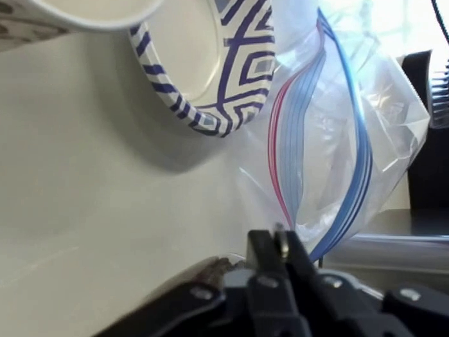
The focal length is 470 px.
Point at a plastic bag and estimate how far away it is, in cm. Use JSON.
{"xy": [337, 130], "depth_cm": 34.8}
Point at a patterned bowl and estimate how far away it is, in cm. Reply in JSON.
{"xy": [203, 42], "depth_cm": 35.2}
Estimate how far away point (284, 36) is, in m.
0.441
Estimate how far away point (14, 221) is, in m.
0.237
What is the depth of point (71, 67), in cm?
26.4
